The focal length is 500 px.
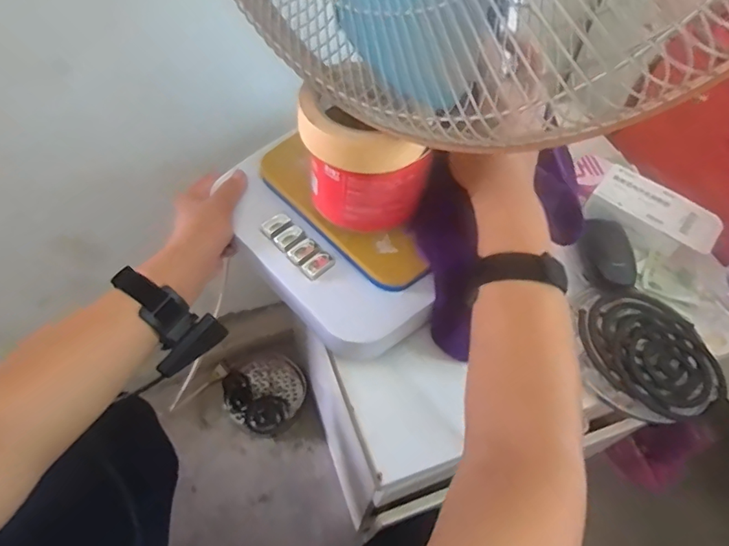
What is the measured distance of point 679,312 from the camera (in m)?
0.525

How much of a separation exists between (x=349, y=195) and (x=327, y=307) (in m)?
0.105

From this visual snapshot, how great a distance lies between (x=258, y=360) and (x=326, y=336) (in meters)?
0.532

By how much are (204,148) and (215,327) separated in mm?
361

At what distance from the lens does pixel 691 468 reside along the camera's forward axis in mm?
846

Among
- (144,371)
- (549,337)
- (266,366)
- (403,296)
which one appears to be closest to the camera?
(549,337)

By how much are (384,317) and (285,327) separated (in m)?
0.556

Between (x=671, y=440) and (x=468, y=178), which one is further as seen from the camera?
(x=671, y=440)

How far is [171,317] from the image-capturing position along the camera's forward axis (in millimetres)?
445

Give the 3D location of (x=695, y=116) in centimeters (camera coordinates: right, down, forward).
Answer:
(38.2, -18.1, 57.8)

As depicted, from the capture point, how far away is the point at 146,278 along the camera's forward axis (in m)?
0.439

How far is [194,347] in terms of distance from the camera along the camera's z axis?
469 millimetres

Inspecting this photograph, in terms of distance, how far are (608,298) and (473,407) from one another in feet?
0.831

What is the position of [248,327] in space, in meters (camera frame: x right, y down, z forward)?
(-0.219, 0.102, 0.946)

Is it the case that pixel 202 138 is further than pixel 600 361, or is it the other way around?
pixel 202 138

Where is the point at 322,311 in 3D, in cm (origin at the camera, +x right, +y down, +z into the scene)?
(-3.7, 3.5, 44.8)

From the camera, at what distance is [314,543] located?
2.755 feet

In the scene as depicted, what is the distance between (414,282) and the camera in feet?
1.491

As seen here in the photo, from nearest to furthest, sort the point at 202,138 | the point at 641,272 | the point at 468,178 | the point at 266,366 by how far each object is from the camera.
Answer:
1. the point at 468,178
2. the point at 641,272
3. the point at 202,138
4. the point at 266,366

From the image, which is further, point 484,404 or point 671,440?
point 671,440

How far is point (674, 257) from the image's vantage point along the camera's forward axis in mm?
574

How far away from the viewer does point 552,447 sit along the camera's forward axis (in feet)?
0.954

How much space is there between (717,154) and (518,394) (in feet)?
1.477
